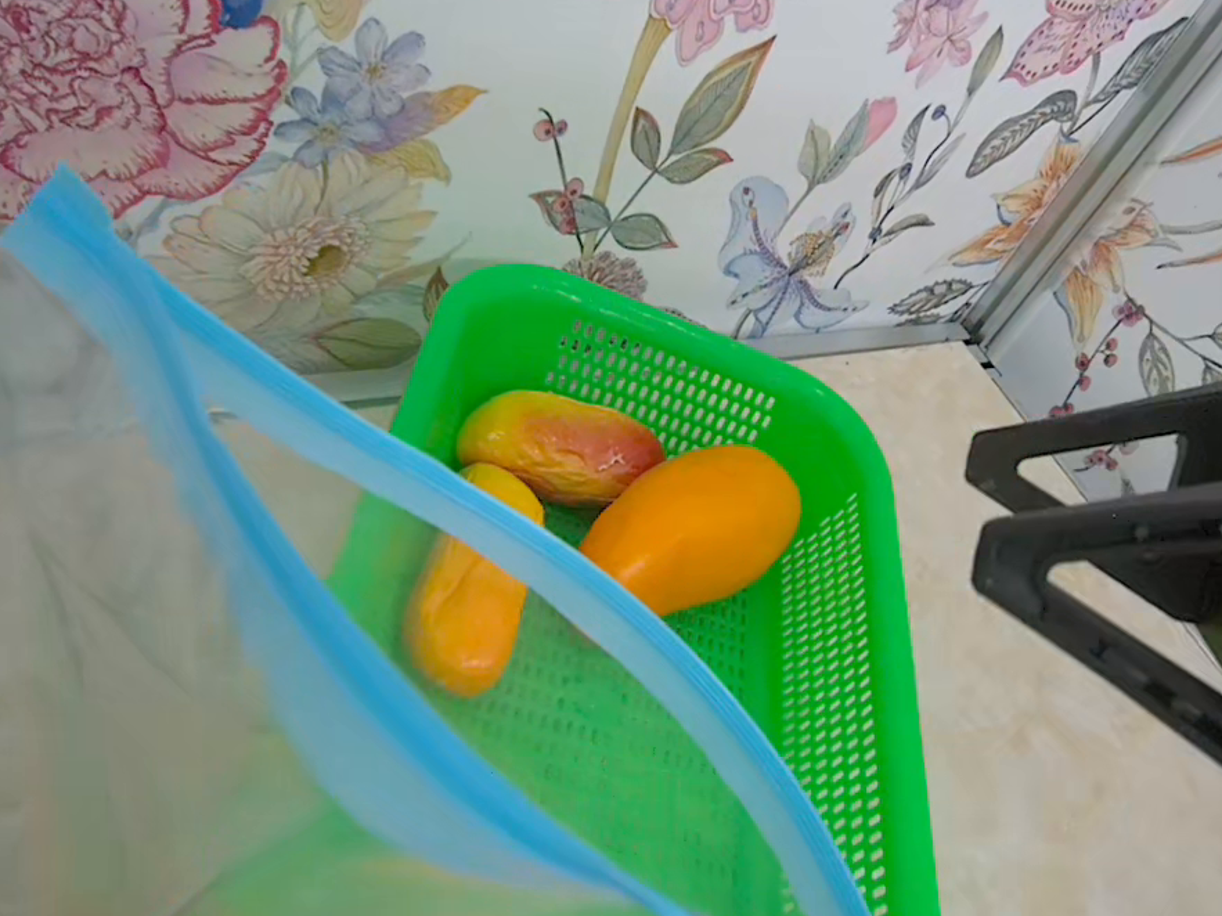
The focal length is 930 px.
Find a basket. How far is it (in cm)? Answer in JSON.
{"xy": [801, 644], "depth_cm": 50.7}
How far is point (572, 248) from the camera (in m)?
0.588
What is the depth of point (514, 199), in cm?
53.3
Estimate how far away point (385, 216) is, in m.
0.496
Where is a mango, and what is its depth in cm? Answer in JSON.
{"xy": [562, 442], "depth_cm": 49.5}
